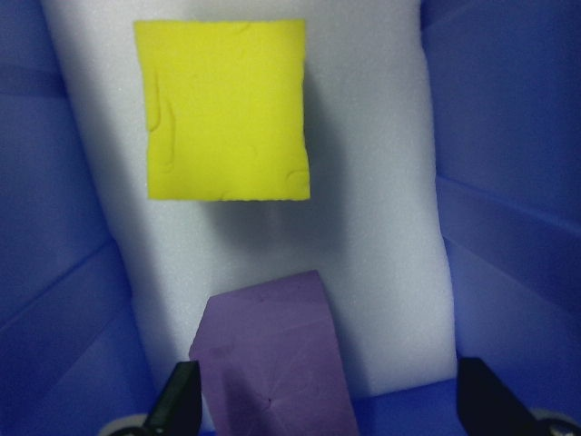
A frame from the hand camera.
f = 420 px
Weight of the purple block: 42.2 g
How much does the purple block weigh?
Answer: 42.2 g
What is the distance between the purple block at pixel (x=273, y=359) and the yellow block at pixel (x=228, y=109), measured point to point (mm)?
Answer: Around 98 millimetres
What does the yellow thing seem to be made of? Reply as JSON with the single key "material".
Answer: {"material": "foam"}
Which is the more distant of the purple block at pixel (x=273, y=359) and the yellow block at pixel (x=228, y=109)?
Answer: The purple block
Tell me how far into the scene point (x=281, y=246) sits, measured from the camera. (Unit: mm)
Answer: Around 220 millimetres
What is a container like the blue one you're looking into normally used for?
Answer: Holding or storing things
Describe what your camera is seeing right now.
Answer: A yellow block and a purple block sit on a white padded liner inside a blue bin, with dark gripper fingertips showing at the bottom edge.
